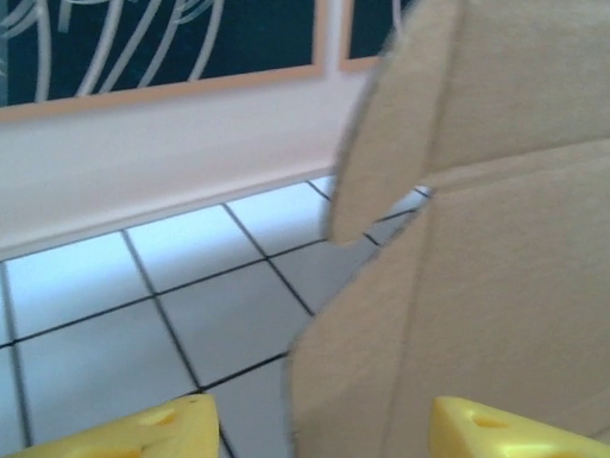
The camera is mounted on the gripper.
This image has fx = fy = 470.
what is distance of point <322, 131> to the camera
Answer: About 0.550m from the camera.
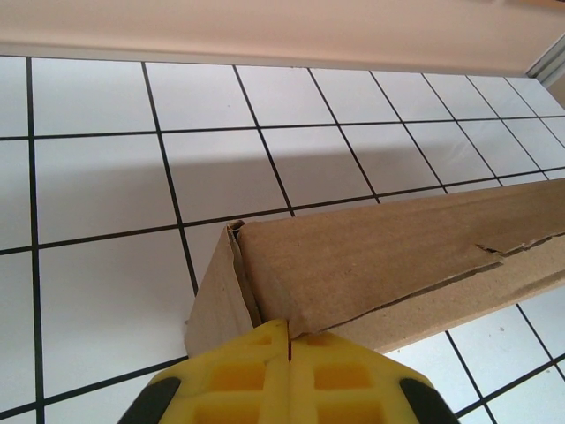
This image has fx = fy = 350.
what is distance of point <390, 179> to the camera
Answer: About 0.383m from the camera.
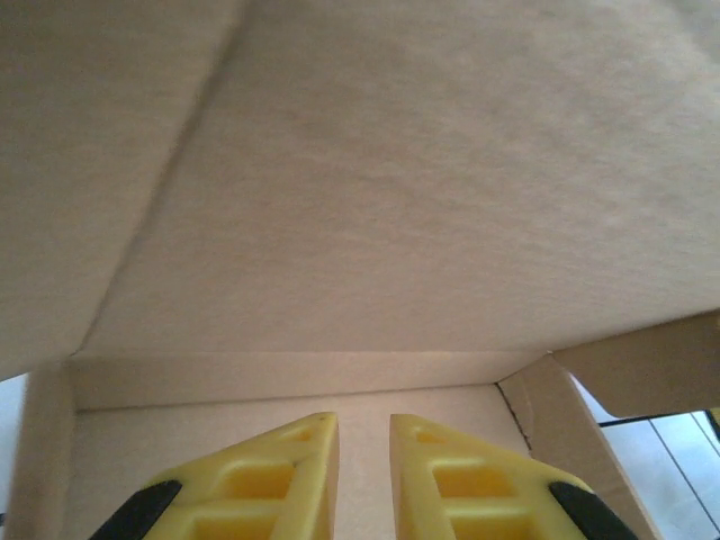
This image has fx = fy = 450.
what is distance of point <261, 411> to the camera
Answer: About 0.216m from the camera.
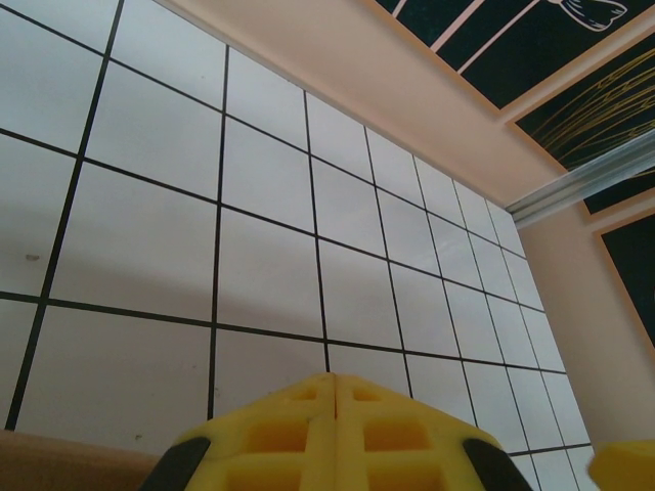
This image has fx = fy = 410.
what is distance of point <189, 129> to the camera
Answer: About 0.335m from the camera.
